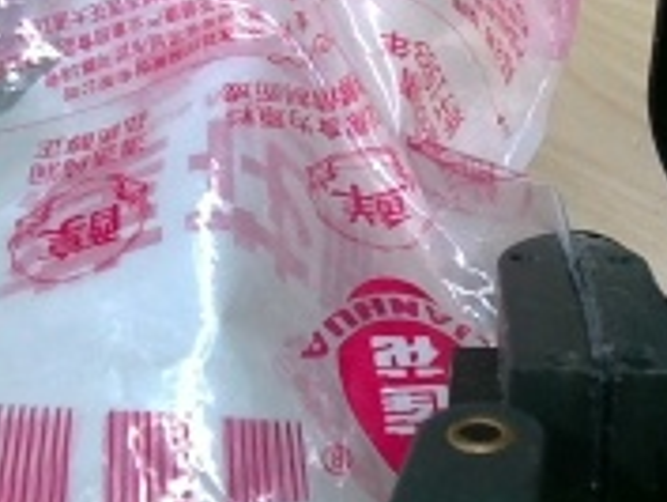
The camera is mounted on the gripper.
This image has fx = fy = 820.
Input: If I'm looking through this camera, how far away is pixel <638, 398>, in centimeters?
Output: About 7.4cm from the camera.
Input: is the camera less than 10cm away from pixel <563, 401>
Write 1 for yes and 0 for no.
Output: 1
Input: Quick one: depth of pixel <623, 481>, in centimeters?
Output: The camera is 7.6cm from pixel <623, 481>.
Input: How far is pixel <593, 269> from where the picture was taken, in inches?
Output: Pixel <593, 269> sits about 3.9in away.
